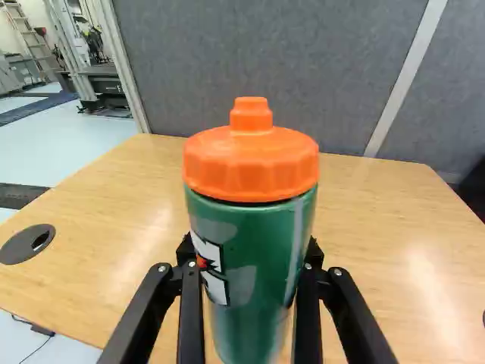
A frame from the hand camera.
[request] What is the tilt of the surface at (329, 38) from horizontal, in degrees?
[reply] 88
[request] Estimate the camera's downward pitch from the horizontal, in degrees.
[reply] 37
